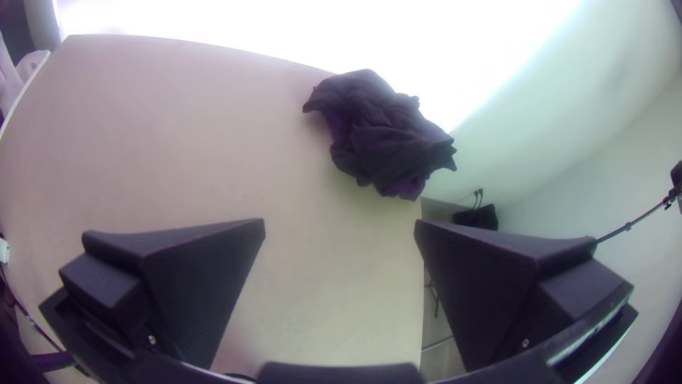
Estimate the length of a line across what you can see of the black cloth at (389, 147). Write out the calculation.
Physical size ~ 27.4 cm
Edge pixels: (330, 77), (423, 186)
Size in the image = sqrt((423 - 330)**2 + (186 - 77)**2) = 143 px
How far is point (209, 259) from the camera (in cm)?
6.3
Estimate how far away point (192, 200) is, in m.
0.323
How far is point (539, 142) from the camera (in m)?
0.858
